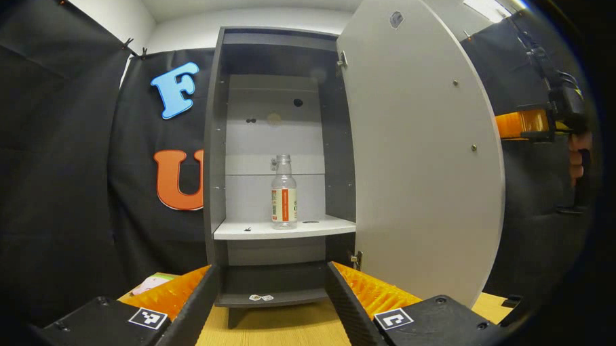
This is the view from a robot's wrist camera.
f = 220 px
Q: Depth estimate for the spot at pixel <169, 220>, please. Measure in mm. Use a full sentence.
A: Along the camera's viewing axis, the spot at pixel <169, 220> is 774 mm out.
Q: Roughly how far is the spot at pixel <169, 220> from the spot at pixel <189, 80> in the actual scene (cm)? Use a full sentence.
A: A straight line from the spot at pixel <169, 220> to the spot at pixel <189, 80> would be 79.1 cm long.
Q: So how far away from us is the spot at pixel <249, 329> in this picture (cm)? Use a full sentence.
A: The spot at pixel <249, 329> is at a depth of 42.0 cm.
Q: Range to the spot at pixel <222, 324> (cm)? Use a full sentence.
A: From where the picture was taken, the spot at pixel <222, 324> is about 43.1 cm away.
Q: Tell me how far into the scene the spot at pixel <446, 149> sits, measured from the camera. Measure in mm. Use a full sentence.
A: From where the picture was taken, the spot at pixel <446, 149> is about 261 mm away.
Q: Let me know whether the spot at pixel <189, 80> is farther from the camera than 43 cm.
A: Yes.
